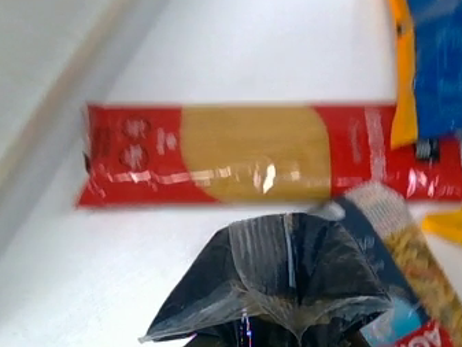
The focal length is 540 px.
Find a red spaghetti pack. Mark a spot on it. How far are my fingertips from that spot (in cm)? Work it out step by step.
Where the fingertips would meet: at (285, 308), depth ≈ 14.9 cm
Red spaghetti pack: at (184, 154), depth ≈ 39.7 cm
Ahead = object depth - fingertip depth = 39.7 - 14.9 = 24.8 cm
Right of the fingertips ≈ -8.5 cm
Down from the fingertips ≈ -8.6 cm
Distance = sqrt(ahead^2 + right^2 + down^2) = sqrt(24.8^2 + (-8.5)^2 + (-8.6)^2) = 27.6 cm
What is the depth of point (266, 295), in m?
0.119
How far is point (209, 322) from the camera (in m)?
0.117
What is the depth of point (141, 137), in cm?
39.7
